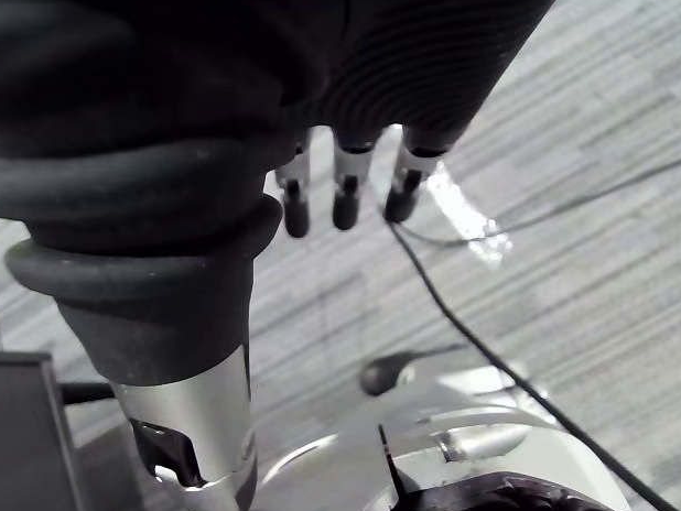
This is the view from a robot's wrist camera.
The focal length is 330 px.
What distance separates the point at x=184, y=294 from the point at x=666, y=377? I need it in cm. Leave out the unit.
68.4

Estimate how far from the lens the point at x=586, y=332 is. I need it in cm. Leave out the unit.
52.1

Please report how much more distance separates the camera from the point at x=46, y=303 than from the point at x=666, y=377. I need it in cm. Leave out the unit.
22.6

Along the camera's depth axis, how much farther is the point at x=499, y=123 than the point at x=205, y=439? I need it in cm. Leave out the unit.
52.9

Is the point at x=184, y=294 nearer to the camera than the point at x=484, y=273, or the other way round?
point at x=184, y=294

Please determine how far apart the point at x=46, y=303 and the point at x=586, y=332 are. I need it in cm. Leave out the unit.
105.3

